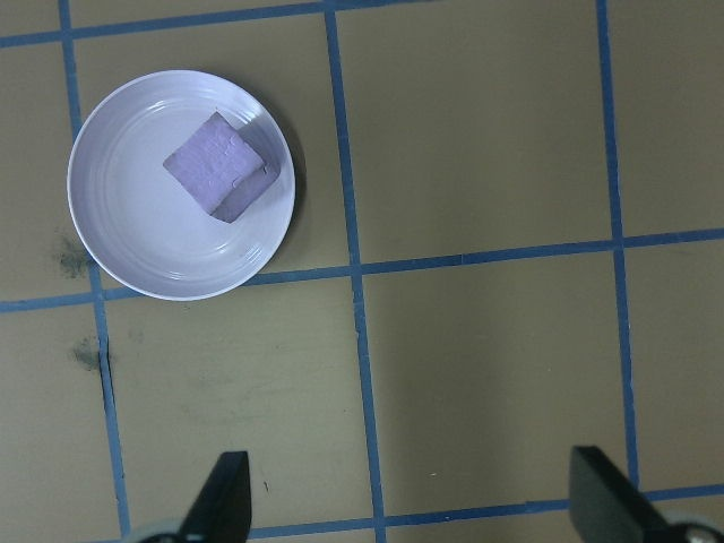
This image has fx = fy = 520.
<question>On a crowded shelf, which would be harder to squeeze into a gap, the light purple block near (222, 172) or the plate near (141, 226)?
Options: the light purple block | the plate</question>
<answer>the plate</answer>
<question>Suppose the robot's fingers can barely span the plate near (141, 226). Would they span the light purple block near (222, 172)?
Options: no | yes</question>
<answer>yes</answer>
